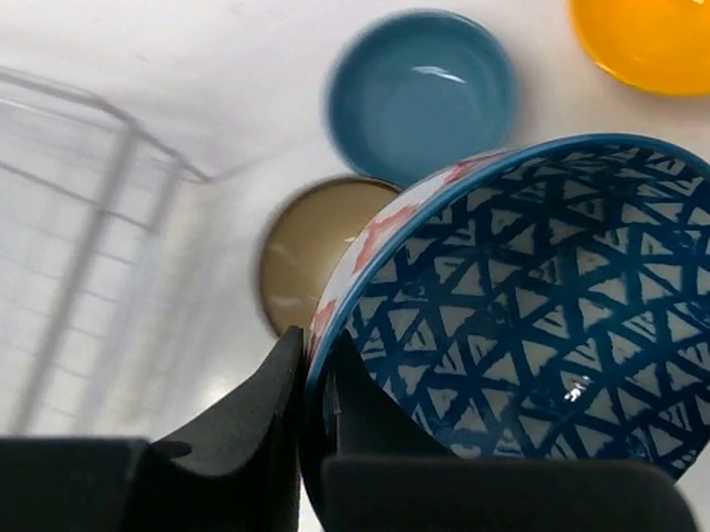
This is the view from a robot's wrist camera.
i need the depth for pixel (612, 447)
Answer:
Its depth is about 17.4 centimeters.
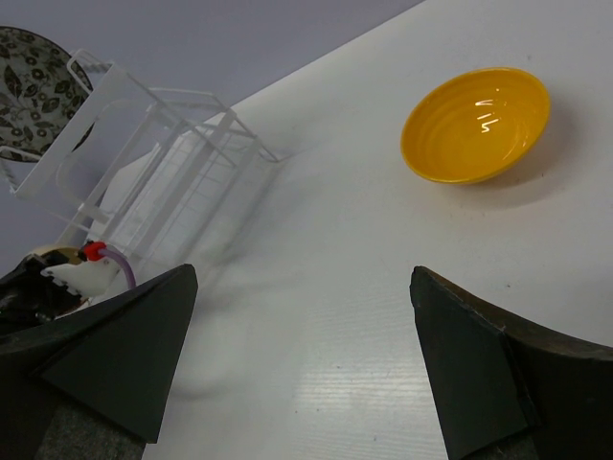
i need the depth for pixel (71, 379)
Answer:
Its depth is about 7.5 centimeters.
